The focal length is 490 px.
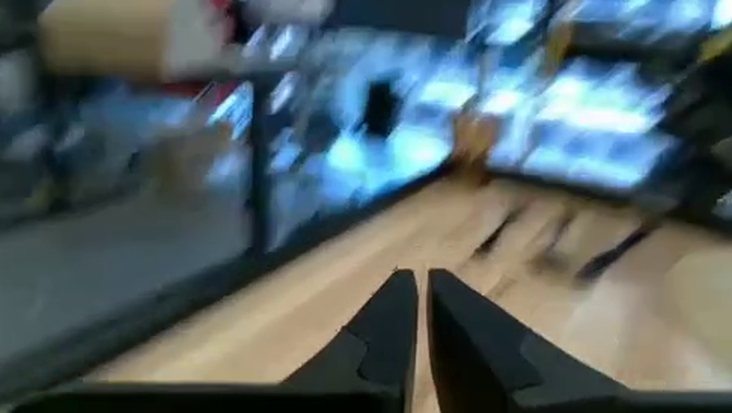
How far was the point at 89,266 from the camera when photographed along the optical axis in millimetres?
2108

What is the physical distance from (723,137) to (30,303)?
84.45 inches

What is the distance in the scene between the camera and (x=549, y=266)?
0.585 m

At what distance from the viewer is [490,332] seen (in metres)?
0.074

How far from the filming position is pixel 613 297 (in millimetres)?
516

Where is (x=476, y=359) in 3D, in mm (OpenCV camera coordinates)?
(15, 21, 67)

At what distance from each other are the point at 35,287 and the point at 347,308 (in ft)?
6.376

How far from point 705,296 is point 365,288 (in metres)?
0.372

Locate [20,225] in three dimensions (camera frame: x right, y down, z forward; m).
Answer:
(-1.763, 0.096, 2.506)

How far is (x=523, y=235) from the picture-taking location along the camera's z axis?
0.669 meters

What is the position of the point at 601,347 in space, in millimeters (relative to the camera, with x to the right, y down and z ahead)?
(215, 128, 436)

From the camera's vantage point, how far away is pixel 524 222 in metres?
0.717

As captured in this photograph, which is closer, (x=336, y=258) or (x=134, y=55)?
(x=336, y=258)

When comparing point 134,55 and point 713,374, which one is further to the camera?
point 134,55

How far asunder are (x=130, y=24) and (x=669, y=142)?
1265mm

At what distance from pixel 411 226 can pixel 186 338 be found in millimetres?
353

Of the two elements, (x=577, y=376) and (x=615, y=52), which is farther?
(x=615, y=52)

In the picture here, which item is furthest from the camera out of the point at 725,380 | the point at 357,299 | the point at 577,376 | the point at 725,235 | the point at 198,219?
the point at 198,219

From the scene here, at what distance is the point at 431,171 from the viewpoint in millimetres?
864

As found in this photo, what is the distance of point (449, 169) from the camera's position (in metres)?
0.879

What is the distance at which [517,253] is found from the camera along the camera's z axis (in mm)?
617

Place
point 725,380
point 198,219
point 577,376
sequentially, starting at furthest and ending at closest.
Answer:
point 198,219 > point 725,380 > point 577,376

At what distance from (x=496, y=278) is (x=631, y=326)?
14.6 centimetres
